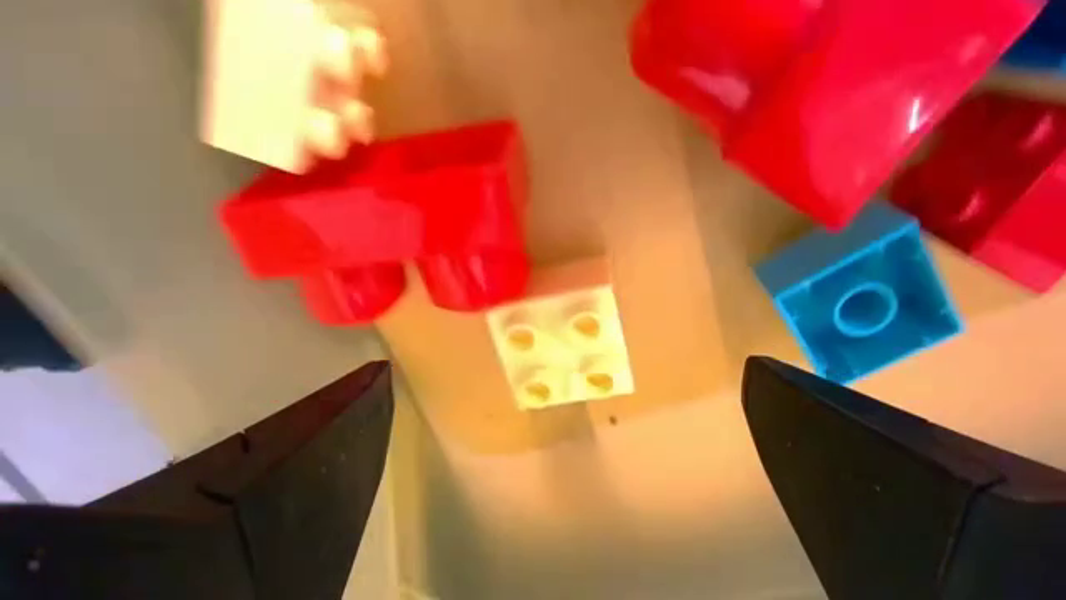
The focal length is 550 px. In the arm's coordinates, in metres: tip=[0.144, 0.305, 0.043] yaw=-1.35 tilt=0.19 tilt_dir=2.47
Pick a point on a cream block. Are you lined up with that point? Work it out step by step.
Cream block: pixel (560, 347)
Spot straight below the gripper: (591, 319)
Offset right in the image: about -0.007 m
Offset up in the image: about -0.009 m
Image right, in the arm's axes = (cos(yaw), sin(yaw)) = (cos(-1.35), sin(-1.35)) = (0.219, -0.976)
Image up, in the arm's axes = (-sin(yaw), cos(yaw)) = (0.976, 0.219)
Move = offset right * image right + offset up * image up = -0.007 * (0.219, -0.976) + (-0.009) * (0.976, 0.219) = (-0.010, 0.005) m
Goal = tip + move = (0.144, 0.305) + (-0.010, 0.005) = (0.134, 0.310) m
Distance to move = sqrt((-0.010)^2 + 0.005^2) = 0.011 m
Lined up (within 0.02 m)? 0.011 < 0.02, so yes
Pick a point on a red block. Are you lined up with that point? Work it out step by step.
Red block: pixel (387, 217)
Spot straight below the gripper: (591, 319)
Offset right in the image: about -0.043 m
Offset up in the image: about 0.029 m
Image right, in the arm's axes = (cos(yaw), sin(yaw)) = (cos(-1.35), sin(-1.35)) = (0.219, -0.976)
Image up, in the arm's axes = (-sin(yaw), cos(yaw)) = (0.976, 0.219)
Move = offset right * image right + offset up * image up = -0.043 * (0.219, -0.976) + 0.029 * (0.976, 0.219) = (0.019, 0.048) m
Goal = tip + move = (0.144, 0.305) + (0.019, 0.048) = (0.163, 0.353) m
Distance to move = sqrt(0.019^2 + 0.048^2) = 0.052 m
Lined up (within 0.02 m)? 0.052 >= 0.02, so no
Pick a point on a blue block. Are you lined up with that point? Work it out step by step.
Blue block: pixel (860, 300)
Spot straight below the gripper: (591, 319)
Offset right in the image: about 0.061 m
Offset up in the image: about 0.009 m
Image right, in the arm's axes = (cos(yaw), sin(yaw)) = (cos(-1.35), sin(-1.35)) = (0.219, -0.976)
Image up, in the arm's axes = (-sin(yaw), cos(yaw)) = (0.976, 0.219)
Move = offset right * image right + offset up * image up = 0.061 * (0.219, -0.976) + 0.009 * (0.976, 0.219) = (0.022, -0.058) m
Goal = tip + move = (0.144, 0.305) + (0.022, -0.058) = (0.166, 0.247) m
Distance to move = sqrt(0.022^2 + (-0.058)^2) = 0.062 m
Lined up (within 0.02 m)? 0.062 >= 0.02, so no
